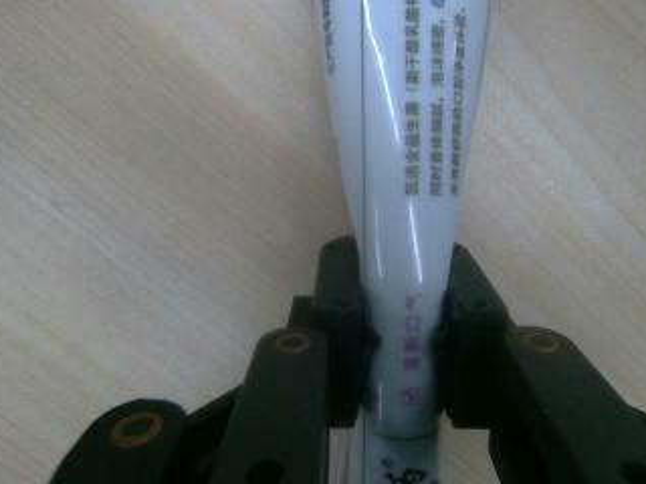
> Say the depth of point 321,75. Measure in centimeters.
10.7 cm.
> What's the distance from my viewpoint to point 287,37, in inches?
4.1 in.
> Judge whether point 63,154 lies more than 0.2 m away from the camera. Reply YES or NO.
NO.
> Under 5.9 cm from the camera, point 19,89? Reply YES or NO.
NO.
